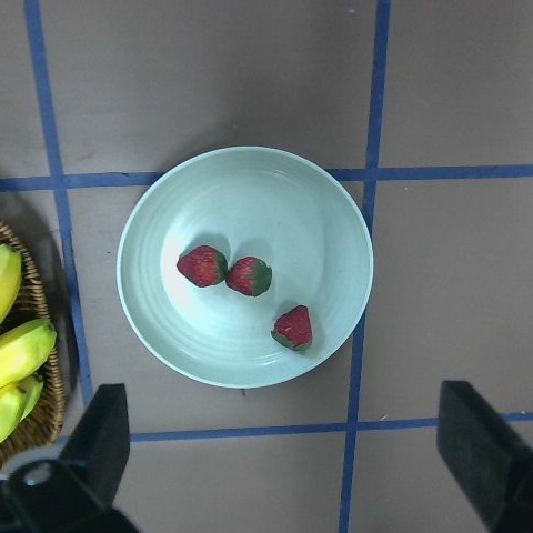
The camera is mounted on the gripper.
lateral gap from the jaws to the dark-red strawberry at (203,265): left 0.047 metres
the plate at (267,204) relative to gripper: left 0.001 metres, up 0.034 metres, forward 0.254 metres
fingers to the dark-red strawberry at (203,265) forward along the tool axis: 0.226 metres
